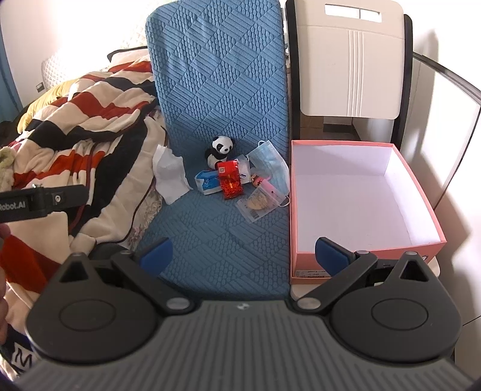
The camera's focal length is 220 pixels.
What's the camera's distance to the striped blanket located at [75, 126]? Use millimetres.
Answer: 526
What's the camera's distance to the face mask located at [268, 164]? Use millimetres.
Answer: 616
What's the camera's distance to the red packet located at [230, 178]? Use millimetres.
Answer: 574
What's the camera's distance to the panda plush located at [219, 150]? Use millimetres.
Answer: 584
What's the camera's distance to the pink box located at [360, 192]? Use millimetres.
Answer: 549
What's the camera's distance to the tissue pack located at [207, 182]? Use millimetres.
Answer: 591
